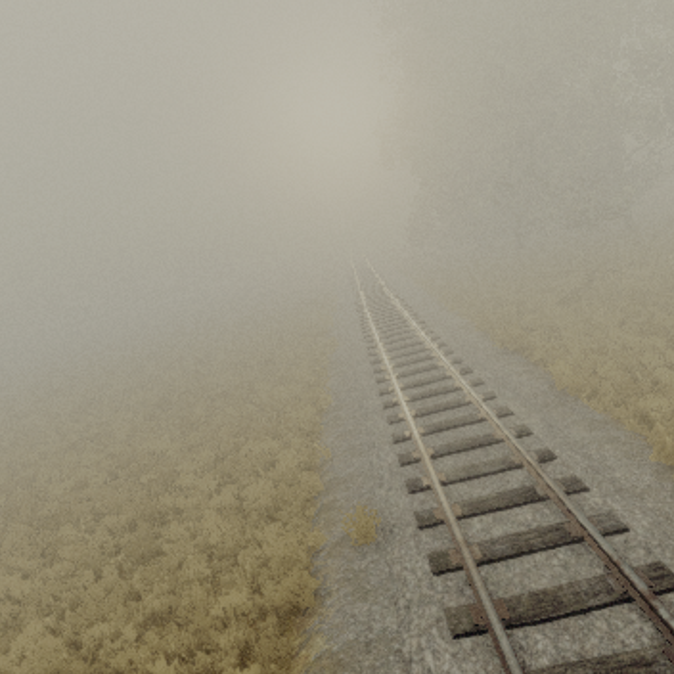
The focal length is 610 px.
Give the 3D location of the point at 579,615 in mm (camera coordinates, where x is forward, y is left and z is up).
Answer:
(6512, -2553, -2960)

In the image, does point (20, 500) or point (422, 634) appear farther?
point (20, 500)

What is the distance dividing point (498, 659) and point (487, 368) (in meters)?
10.8

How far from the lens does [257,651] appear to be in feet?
24.6

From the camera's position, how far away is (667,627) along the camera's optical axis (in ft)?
19.5

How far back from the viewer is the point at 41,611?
1007 centimetres

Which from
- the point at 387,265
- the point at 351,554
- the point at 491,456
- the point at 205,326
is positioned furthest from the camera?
the point at 387,265

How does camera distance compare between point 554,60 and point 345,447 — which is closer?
point 345,447

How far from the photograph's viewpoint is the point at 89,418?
2405 centimetres

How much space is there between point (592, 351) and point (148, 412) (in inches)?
606

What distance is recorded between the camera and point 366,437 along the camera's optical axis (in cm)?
1381

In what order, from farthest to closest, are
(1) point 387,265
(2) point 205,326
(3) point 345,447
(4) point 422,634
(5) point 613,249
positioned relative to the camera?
(1) point 387,265, (2) point 205,326, (5) point 613,249, (3) point 345,447, (4) point 422,634

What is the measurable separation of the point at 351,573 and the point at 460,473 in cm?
278

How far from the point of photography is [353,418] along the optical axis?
15.5m

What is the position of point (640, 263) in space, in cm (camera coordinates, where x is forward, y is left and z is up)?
(2507, -1205, 289)

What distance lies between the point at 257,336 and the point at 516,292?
535 inches

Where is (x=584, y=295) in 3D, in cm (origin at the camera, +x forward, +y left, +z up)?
(2218, -875, 142)

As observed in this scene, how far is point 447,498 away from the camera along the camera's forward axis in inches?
365

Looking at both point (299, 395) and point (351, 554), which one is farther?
point (299, 395)

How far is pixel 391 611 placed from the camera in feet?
24.8

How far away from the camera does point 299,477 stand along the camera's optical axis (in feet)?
38.7
